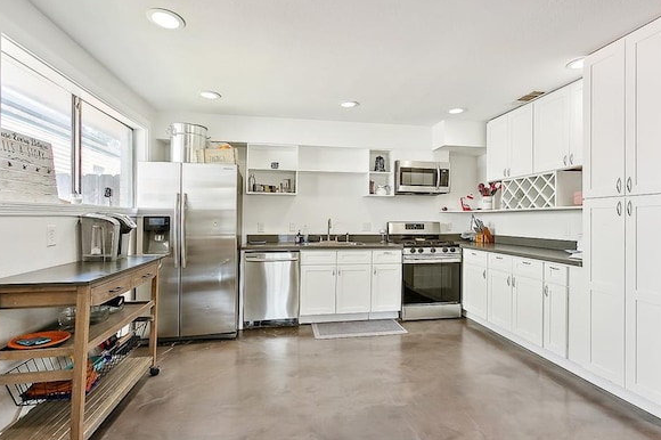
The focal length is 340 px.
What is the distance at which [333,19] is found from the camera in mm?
2065

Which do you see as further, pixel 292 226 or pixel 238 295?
pixel 292 226

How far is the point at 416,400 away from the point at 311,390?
74cm

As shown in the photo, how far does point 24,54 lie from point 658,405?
440 centimetres

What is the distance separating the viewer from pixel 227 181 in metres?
3.50

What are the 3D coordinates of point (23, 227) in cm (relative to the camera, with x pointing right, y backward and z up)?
(-173, -194, -4)

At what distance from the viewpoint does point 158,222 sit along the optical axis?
3.37 m

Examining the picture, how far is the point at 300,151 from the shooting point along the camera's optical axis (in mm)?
4485

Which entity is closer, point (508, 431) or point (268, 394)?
point (508, 431)

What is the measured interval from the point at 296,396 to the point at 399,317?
209 cm

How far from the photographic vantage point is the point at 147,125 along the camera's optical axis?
3.74 m

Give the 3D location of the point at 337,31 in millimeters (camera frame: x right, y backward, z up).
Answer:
(51, -2187, 1227)

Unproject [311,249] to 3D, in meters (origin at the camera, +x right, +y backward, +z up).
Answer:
(-0.21, -3.91, -0.34)

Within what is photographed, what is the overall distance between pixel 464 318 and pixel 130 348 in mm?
3595

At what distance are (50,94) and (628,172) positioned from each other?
396 cm

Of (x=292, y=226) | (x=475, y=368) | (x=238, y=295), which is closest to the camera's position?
(x=475, y=368)

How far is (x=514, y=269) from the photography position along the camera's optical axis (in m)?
3.25

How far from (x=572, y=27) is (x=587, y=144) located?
86 cm

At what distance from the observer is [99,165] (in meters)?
3.05

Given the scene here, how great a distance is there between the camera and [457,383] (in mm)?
2541

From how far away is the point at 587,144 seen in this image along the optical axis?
2.51m

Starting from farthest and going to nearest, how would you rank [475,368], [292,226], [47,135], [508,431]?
[292,226] → [475,368] → [47,135] → [508,431]
